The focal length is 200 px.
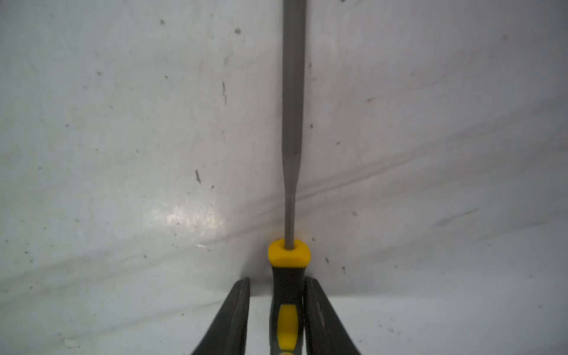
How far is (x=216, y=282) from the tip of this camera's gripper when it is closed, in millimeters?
33

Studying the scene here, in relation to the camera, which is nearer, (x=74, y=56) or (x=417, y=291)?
(x=74, y=56)

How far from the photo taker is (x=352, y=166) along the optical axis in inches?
3.36

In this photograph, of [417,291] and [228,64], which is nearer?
[228,64]

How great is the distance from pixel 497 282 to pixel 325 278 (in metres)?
0.08

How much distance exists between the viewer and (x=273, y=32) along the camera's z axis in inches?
2.77

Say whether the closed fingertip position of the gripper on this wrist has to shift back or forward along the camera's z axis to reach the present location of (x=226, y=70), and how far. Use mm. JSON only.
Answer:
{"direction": "back", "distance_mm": 20}

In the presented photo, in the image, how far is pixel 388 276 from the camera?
0.10 metres

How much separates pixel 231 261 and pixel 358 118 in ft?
0.28

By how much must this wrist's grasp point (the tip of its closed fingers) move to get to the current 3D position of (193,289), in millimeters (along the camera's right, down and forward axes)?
(-44, 3, 7)

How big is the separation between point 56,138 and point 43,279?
0.08 meters

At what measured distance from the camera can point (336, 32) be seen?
73mm

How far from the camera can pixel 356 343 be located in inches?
4.44

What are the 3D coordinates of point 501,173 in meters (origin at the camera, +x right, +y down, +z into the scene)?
(0.094, -0.002, 0.084)

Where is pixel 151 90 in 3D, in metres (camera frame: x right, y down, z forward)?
(-0.050, -0.032, 0.079)

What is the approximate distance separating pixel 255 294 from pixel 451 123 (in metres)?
0.12

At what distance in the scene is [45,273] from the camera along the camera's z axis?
107 mm

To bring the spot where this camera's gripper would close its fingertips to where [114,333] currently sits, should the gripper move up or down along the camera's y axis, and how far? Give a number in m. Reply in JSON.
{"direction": "down", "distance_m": 0.033}

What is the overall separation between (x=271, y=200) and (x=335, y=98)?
47 millimetres

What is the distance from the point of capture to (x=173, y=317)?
0.355 feet

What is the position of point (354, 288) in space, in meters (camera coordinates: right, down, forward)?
(0.040, 0.054, 0.104)

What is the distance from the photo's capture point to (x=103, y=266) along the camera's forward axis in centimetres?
10.2

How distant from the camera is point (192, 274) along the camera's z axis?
100 millimetres

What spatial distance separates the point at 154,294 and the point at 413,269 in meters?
0.13
